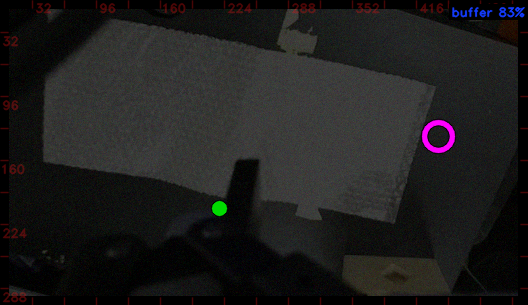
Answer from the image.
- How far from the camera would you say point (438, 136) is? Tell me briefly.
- Looking through the camera, point (438, 136) is about 74.7 cm away.
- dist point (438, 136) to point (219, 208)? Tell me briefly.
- As the crow flies, point (438, 136) to point (219, 208) is 33.3 cm.
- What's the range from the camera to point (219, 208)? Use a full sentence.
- The distance from the camera to point (219, 208) comes out to 78.1 cm.
